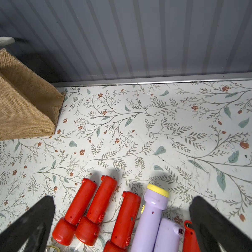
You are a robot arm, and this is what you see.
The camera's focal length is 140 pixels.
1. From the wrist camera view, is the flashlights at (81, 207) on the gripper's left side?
Yes
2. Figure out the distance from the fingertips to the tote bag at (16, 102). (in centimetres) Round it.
About 43 centimetres from the tote bag at (16, 102).
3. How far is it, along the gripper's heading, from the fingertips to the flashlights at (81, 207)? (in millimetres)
136 millimetres forward.
